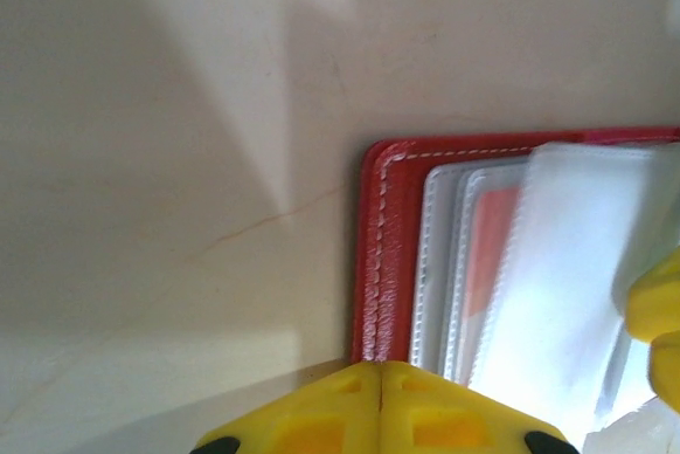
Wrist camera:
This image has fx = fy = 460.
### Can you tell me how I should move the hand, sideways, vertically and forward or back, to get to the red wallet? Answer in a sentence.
You'd move 3 mm right, 43 mm up and 11 mm forward.

